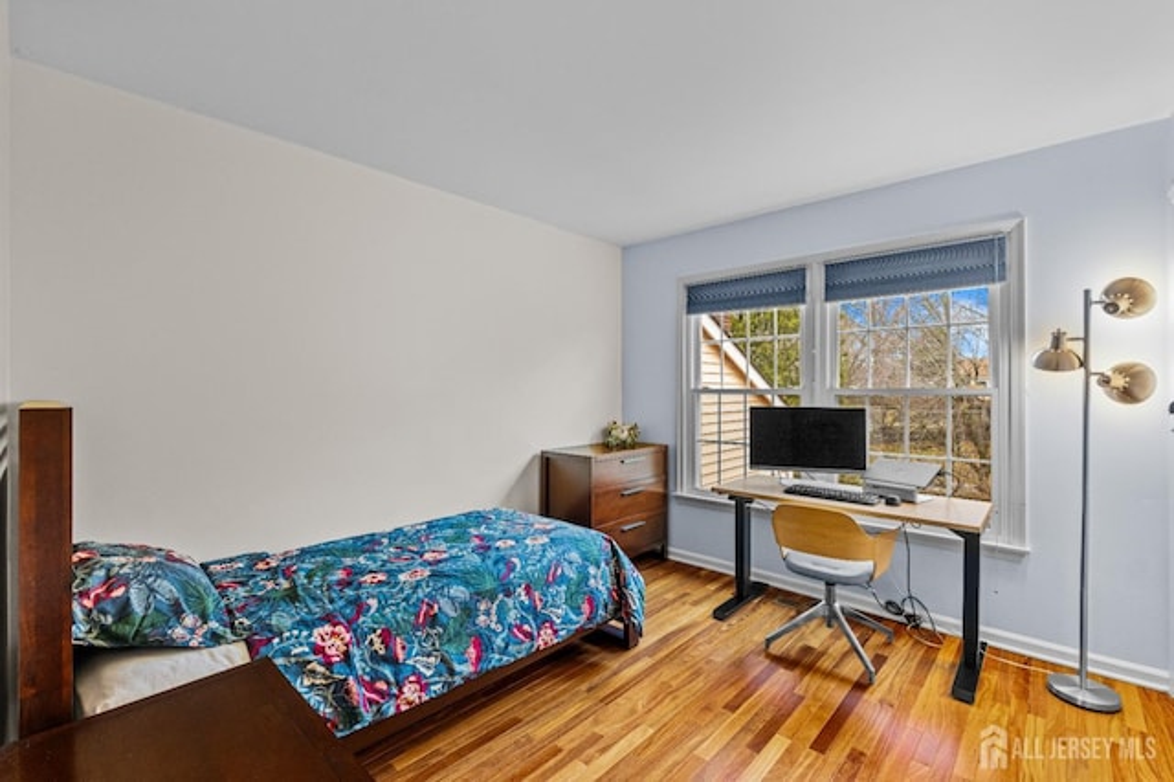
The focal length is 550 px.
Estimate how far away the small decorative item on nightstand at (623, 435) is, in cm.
421.5
